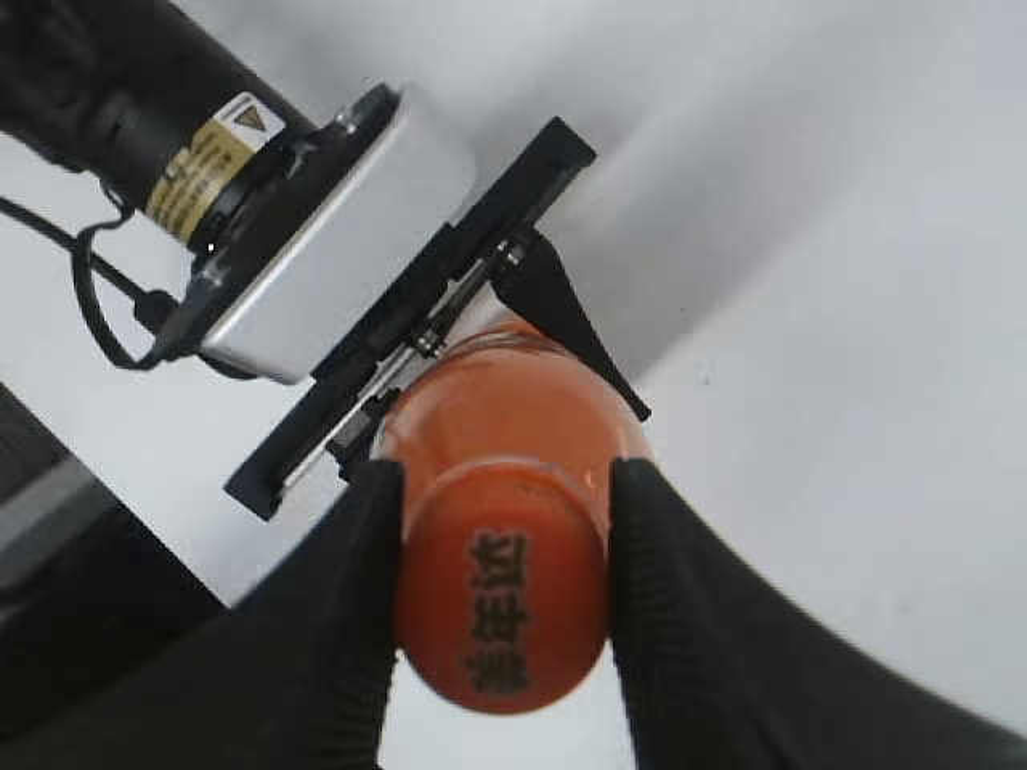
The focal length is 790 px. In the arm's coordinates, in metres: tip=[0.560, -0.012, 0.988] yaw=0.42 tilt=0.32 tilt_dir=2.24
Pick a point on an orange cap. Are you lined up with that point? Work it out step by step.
Orange cap: pixel (501, 597)
Going straight down, the gripper lands at: (509, 522)
Offset right in the image: about 0.000 m
Offset up in the image: about -0.004 m
Image right, in the arm's axes = (cos(yaw), sin(yaw)) = (cos(0.42), sin(0.42)) = (0.913, 0.408)
Image up, in the arm's axes = (-sin(yaw), cos(yaw)) = (-0.408, 0.913)
Move = offset right * image right + offset up * image up = 0.000 * (0.913, 0.408) + (-0.004) * (-0.408, 0.913) = (0.002, -0.004) m
New position = tip + move = (0.560, -0.012) + (0.002, -0.004) = (0.562, -0.016) m
Distance to move = sqrt(0.002^2 + (-0.004)^2) = 0.004 m
Lined up (within 0.02 m)? 0.004 < 0.02, so yes
